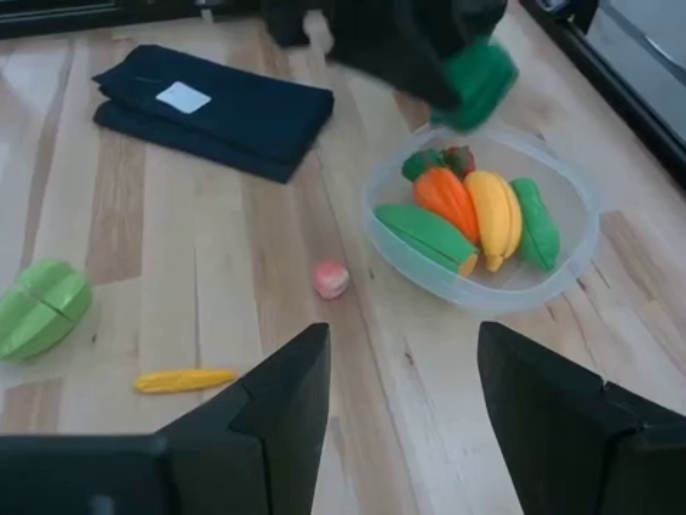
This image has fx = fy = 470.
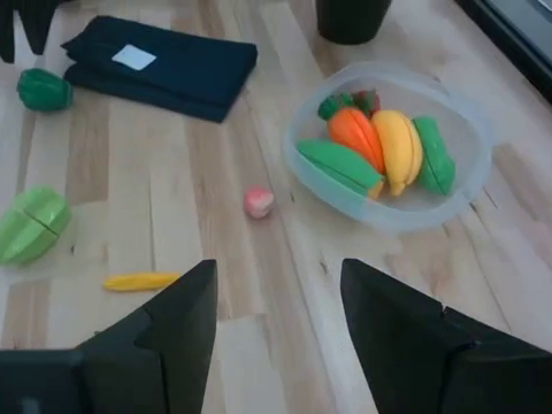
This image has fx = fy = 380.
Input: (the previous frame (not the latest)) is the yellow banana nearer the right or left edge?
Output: Right.
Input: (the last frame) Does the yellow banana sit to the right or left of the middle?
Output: Right.
